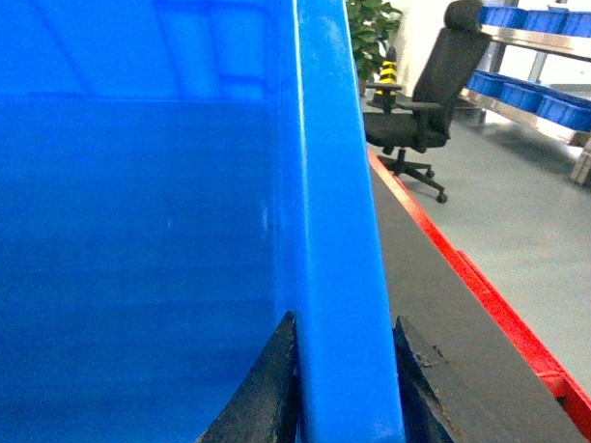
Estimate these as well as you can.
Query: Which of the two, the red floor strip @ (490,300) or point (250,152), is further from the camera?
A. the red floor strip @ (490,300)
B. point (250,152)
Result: A
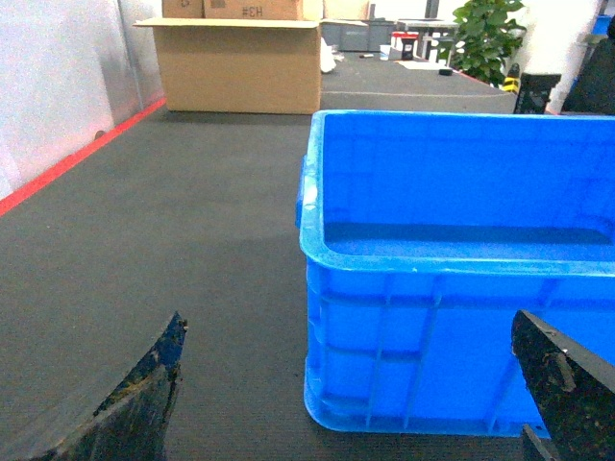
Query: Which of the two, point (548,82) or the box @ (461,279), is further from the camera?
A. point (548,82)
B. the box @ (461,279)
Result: A
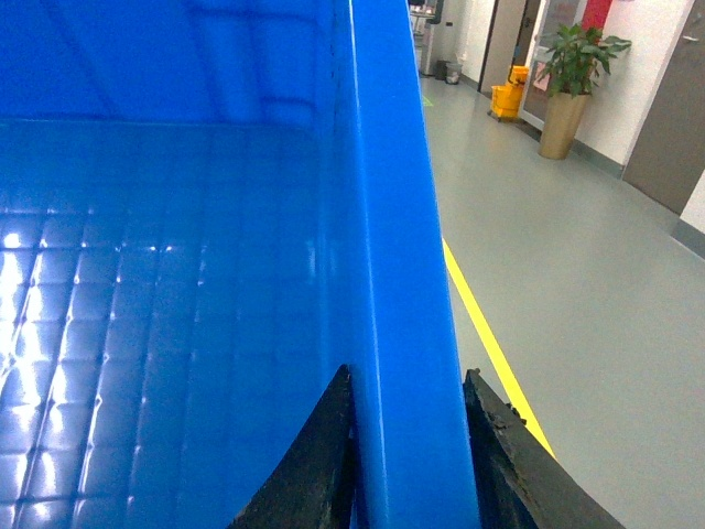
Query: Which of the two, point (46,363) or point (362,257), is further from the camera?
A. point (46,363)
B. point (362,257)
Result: A
